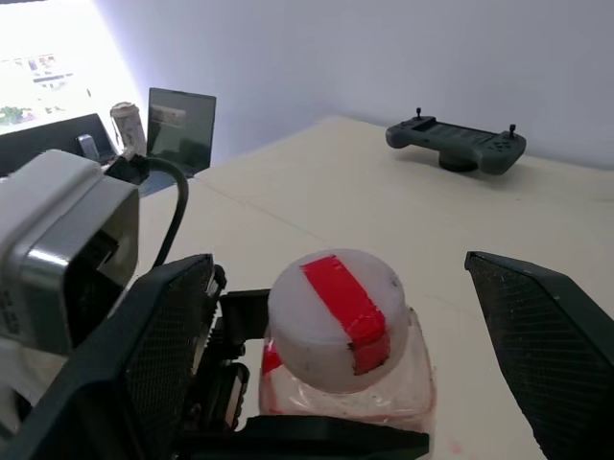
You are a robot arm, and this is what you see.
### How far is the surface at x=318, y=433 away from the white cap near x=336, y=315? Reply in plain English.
A straight line from the surface at x=318, y=433 to the white cap near x=336, y=315 would be 3.2 centimeters long.

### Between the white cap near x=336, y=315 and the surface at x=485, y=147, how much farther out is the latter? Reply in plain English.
The surface at x=485, y=147 is farther from the camera than the white cap near x=336, y=315 by 43.6 centimeters.

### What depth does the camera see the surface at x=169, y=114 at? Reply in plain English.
The surface at x=169, y=114 has a depth from the camera of 110.0 centimeters.

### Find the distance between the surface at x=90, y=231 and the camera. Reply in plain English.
From the lens, the surface at x=90, y=231 is about 9.9 centimeters away.

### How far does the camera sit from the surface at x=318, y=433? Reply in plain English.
From the viewpoint of this photo, the surface at x=318, y=433 is 9.4 centimeters away.

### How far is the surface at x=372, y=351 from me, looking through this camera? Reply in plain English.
Judging by eye, the surface at x=372, y=351 is 8.6 centimeters from the camera.

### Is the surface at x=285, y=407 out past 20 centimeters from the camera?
nope

